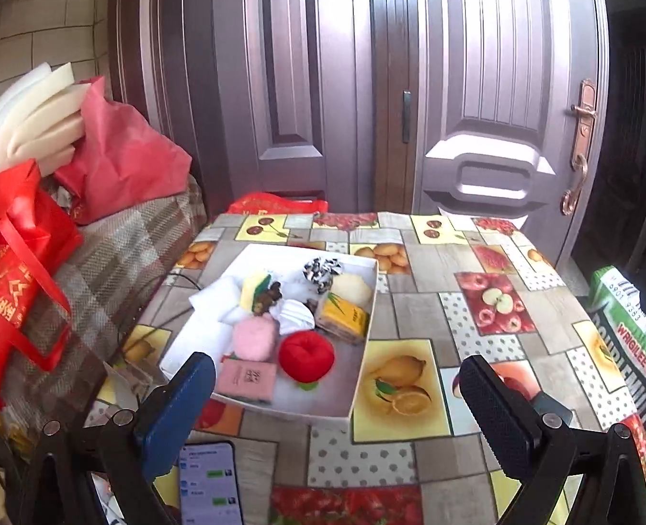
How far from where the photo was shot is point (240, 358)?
0.367 m

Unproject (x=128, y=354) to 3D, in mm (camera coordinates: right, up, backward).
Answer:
(-316, -142, -384)

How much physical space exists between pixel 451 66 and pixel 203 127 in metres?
0.770

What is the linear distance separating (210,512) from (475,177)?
107.5 centimetres

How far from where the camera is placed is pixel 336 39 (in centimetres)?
68.1

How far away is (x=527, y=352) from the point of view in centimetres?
37.0

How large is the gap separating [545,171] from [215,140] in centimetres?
114.5

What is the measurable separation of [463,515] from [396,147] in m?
0.798

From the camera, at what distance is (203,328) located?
0.412 m

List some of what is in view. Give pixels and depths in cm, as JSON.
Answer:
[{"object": "pink packet", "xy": [248, 379], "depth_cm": 33.2}, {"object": "red plush apple", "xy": [305, 353], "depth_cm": 34.6}, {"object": "black-and-white scrunchie", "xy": [322, 270], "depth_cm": 51.7}, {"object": "fruit-print tablecloth", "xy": [436, 451], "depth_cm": 26.8}, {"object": "phone", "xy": [213, 499], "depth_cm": 22.3}, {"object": "pink puff", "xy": [255, 340], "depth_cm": 37.1}]

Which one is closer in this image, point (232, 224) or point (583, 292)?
point (232, 224)

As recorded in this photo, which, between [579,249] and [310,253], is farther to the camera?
[579,249]

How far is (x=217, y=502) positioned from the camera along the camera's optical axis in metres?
0.221

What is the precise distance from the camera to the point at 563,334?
1.250ft

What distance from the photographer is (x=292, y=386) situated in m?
0.353

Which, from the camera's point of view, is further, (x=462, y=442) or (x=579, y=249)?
(x=579, y=249)

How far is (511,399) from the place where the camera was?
0.068 metres

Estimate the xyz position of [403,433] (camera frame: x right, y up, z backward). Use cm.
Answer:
(9.3, -19.9, -29.4)
